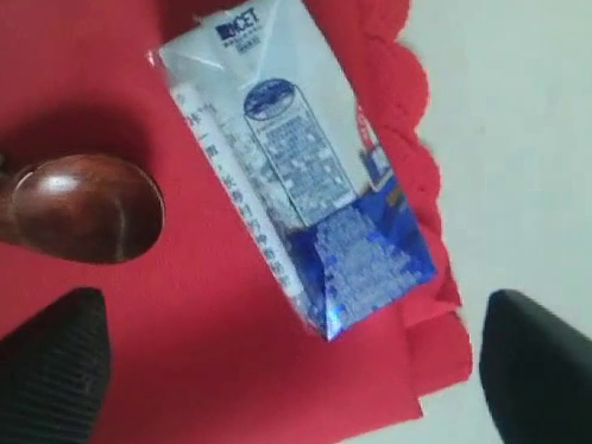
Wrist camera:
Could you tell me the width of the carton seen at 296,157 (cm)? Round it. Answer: Approx. 5 centimeters
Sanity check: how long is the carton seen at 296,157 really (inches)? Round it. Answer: Approx. 4 inches
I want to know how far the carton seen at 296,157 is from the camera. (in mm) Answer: Approx. 168 millimeters
